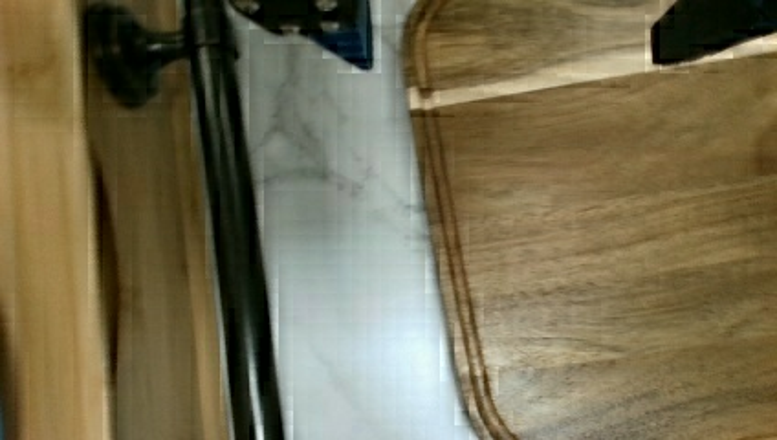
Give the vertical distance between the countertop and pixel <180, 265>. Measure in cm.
3.9 cm
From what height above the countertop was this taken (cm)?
33.7 cm
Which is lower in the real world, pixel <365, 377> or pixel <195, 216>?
pixel <365, 377>
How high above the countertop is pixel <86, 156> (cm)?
13.1 cm
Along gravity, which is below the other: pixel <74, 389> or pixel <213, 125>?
pixel <213, 125>
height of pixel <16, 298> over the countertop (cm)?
13.5 cm
